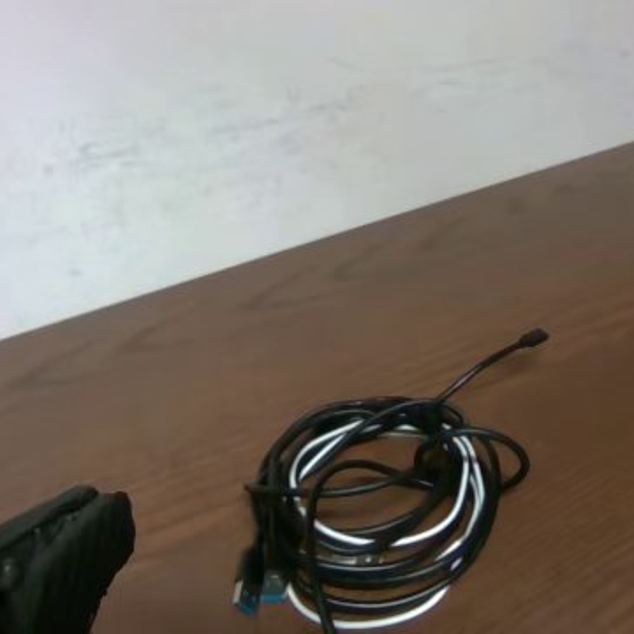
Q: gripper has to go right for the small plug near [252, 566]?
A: Nope
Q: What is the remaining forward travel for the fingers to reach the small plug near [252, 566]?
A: ~13.2 cm
